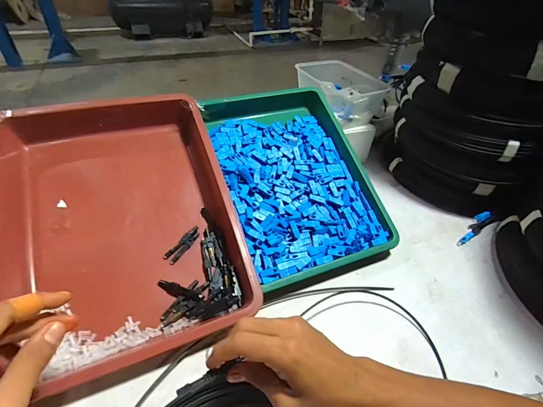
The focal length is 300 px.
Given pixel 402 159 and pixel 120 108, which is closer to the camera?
pixel 120 108

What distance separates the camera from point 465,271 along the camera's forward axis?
17.43 inches

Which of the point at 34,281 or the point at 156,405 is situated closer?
the point at 156,405

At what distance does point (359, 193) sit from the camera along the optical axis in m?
0.48

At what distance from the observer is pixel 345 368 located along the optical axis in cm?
26.0

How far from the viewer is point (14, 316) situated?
0.703 ft

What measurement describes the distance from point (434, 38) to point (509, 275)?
1.209ft

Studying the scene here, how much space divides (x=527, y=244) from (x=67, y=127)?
66.0 centimetres

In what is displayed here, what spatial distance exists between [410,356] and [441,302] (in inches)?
3.89

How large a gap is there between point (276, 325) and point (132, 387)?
0.18 meters

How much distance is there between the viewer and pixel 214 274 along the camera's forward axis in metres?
0.40

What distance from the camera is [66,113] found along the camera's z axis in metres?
0.42

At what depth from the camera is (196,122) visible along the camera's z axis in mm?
448

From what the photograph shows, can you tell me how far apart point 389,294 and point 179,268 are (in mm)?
284

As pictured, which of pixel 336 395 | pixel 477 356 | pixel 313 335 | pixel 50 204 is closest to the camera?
pixel 336 395

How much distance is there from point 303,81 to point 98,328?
52.9 centimetres

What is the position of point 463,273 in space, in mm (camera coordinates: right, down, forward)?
(280, 103, 440)

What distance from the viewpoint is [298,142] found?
1.694 ft

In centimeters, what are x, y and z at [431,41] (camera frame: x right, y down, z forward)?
(25.2, -25.5, 47.3)

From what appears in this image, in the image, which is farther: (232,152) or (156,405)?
(232,152)

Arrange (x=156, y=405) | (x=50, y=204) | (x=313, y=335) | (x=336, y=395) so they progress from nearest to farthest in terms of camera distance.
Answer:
(x=336, y=395)
(x=313, y=335)
(x=156, y=405)
(x=50, y=204)

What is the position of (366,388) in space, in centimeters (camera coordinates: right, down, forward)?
(8.0, 15.7, 25.5)

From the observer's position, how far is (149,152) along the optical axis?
18.33 inches
